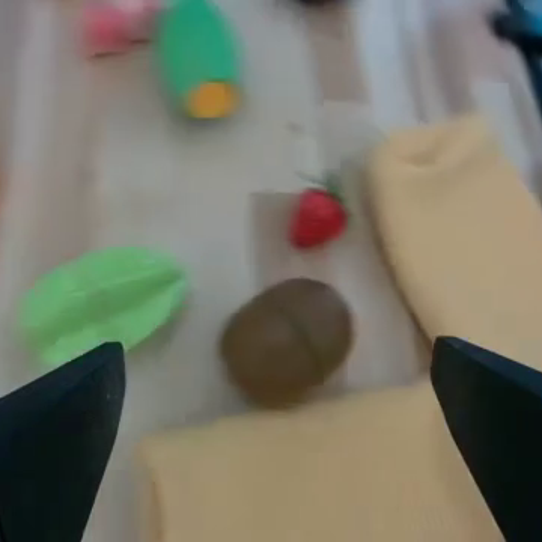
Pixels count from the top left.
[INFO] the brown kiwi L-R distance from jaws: Right: 0.5 inches
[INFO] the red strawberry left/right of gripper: Right
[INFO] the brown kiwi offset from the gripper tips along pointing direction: 3.8 inches
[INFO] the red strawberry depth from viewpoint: 10.4 inches
